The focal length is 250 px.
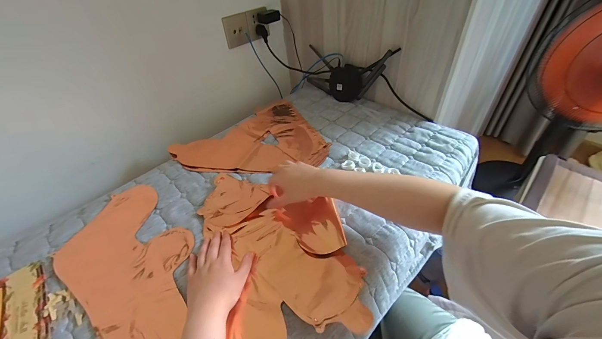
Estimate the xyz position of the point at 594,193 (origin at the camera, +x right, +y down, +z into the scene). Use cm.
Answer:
(114.8, 9.2, 99.4)

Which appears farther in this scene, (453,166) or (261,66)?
(261,66)

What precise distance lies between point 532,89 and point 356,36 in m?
0.832

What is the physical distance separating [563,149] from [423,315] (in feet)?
4.830

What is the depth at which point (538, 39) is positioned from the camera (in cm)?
119.6

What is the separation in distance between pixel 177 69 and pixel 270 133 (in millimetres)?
352

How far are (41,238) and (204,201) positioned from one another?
0.353 m

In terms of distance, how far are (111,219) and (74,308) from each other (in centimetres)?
18.3

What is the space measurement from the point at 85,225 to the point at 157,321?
315 mm

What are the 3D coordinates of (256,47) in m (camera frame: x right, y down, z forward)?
(-0.148, -0.402, 0.838)

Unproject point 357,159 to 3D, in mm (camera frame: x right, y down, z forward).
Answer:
(139, -24, 629)

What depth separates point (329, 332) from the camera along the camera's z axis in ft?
1.270

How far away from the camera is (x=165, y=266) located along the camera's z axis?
47.6cm

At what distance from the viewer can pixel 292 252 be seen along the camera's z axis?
0.476m

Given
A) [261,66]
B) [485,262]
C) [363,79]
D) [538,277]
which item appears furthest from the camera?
[261,66]

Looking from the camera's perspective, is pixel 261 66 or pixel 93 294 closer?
pixel 93 294

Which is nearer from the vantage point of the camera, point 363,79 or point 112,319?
point 112,319

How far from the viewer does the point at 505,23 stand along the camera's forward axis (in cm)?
80.3

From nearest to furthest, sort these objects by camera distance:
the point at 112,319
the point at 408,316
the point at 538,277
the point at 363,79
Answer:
the point at 538,277 → the point at 112,319 → the point at 408,316 → the point at 363,79

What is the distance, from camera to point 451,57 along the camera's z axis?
0.606 metres

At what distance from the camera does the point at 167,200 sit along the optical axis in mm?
594

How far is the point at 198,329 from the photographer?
0.353 meters

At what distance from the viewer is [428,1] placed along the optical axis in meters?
0.575
